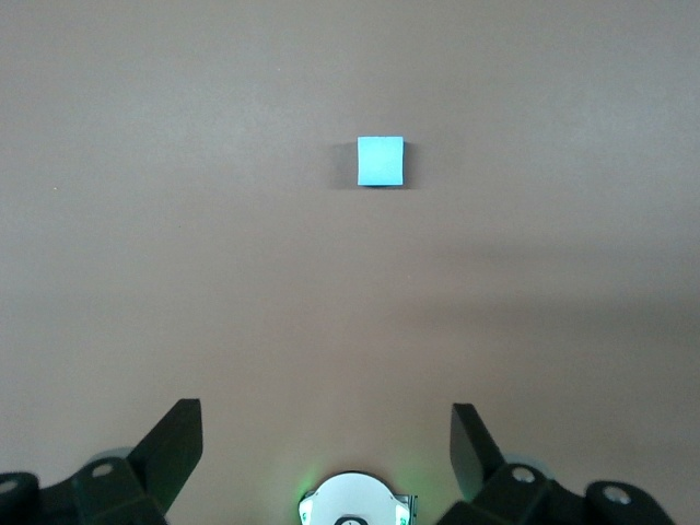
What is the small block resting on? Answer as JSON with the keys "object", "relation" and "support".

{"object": "small block", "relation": "on", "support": "plain greyish-brown surface"}

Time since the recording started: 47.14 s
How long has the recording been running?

The recording has been running for 47.14 seconds.

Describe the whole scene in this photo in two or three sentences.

A single light blue cube sits on a plain greyish-brown surface with nothing else around it. Black gripper fingers come in from the lower left and lower right corners. Between them, at the bottom edge, is a rounded white part with a green glow around it.

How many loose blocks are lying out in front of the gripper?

Just one

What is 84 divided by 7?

It is 12

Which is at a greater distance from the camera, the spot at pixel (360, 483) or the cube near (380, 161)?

the spot at pixel (360, 483)

